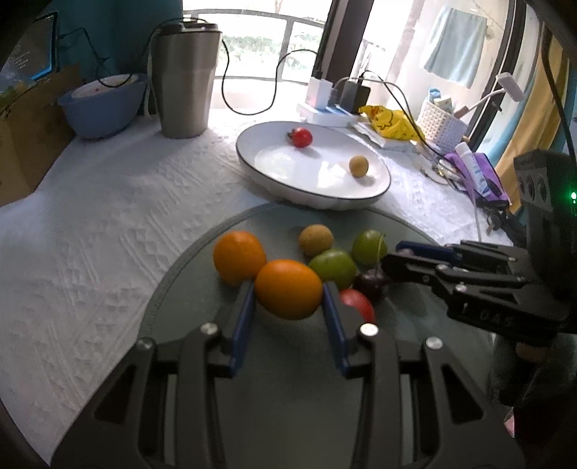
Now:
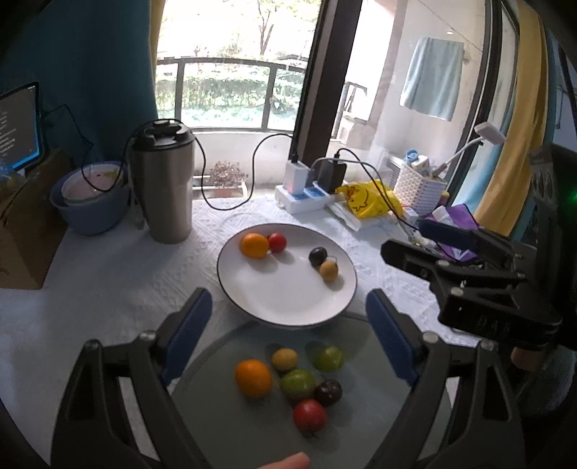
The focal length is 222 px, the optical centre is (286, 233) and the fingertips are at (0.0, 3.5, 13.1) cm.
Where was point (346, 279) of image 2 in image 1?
[377, 177]
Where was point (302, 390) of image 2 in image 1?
[341, 273]
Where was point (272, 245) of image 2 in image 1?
[296, 139]
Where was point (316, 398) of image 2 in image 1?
[359, 288]
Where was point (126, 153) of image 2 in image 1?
[146, 49]
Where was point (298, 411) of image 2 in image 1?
[337, 301]
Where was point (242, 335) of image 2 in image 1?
[259, 215]
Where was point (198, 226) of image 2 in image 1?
[214, 126]
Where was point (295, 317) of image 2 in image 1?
[327, 191]
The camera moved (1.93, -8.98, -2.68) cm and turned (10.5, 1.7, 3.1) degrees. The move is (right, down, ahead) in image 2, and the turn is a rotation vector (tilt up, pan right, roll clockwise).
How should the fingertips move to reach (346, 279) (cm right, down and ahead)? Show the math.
Same point in image 1: (377, 177)
Lens distortion: too large to triangulate
Estimated depth ~ 28.4 cm
Right of the camera ~ 7.9 cm
Down from the camera ~ 6.2 cm
Offset = (right, down, depth) - fingertips = (7.9, 6.2, 28.4) - (0.0, 3.5, 13.1) = (7.9, 2.7, 15.3) cm
Between the fingers? no
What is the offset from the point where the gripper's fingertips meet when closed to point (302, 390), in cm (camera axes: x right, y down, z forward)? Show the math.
Same point in image 1: (341, 273)
Lens distortion: too large to triangulate
Estimated depth ~ 15.9 cm
Right of the camera ~ 1.4 cm
Down from the camera ~ 13.9 cm
Offset = (right, down, depth) - fingertips = (1.4, 13.9, 15.9) - (0.0, 3.5, 13.1) = (1.4, 10.4, 2.8) cm
Between the fingers? no
